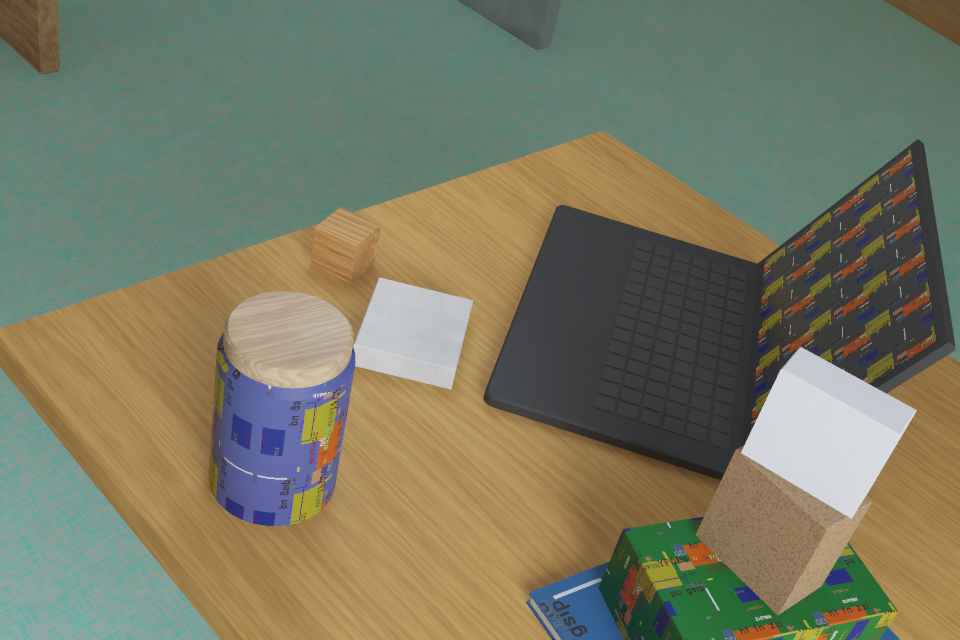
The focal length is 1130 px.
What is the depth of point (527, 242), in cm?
108.5
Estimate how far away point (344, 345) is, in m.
0.698
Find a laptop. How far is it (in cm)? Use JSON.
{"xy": [721, 321], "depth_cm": 102.4}
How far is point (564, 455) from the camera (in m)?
0.865
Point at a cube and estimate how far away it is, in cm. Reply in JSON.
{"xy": [345, 245], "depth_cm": 96.0}
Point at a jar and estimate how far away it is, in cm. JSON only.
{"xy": [280, 407], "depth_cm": 68.3}
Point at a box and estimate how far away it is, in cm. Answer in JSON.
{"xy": [774, 533], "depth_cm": 66.9}
